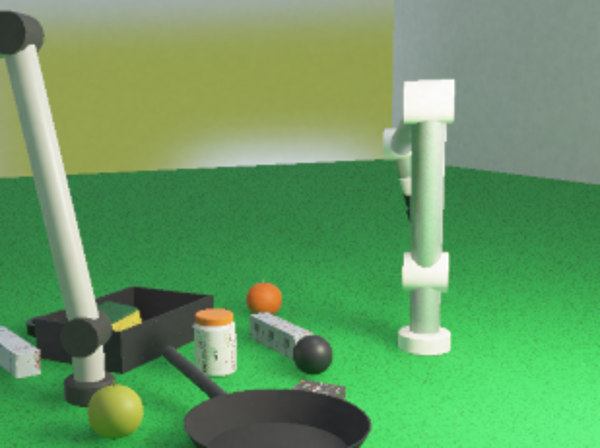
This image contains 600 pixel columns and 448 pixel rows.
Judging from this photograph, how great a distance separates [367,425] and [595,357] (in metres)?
0.60

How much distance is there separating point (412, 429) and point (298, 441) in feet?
0.55

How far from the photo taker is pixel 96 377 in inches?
47.41

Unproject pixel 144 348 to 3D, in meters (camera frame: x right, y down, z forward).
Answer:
(-0.272, 0.219, 1.399)

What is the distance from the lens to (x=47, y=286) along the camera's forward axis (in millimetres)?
2029

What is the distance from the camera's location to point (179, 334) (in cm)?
149.9

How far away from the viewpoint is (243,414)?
1131 millimetres

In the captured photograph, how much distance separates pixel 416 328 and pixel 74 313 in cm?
61.9

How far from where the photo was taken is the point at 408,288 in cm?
146.9

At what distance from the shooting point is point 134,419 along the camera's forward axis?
1062mm

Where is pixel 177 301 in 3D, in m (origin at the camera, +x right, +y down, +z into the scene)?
(-0.249, 0.159, 1.635)

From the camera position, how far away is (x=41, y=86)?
1157 mm

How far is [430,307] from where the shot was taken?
1.47 m

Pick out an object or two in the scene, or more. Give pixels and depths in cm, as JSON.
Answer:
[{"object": "ball", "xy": [313, 355], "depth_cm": 132.3}, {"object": "pan", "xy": [272, 431], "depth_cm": 110.5}, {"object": "jar", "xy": [214, 342], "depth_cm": 131.8}]

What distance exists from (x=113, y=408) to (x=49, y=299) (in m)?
0.91
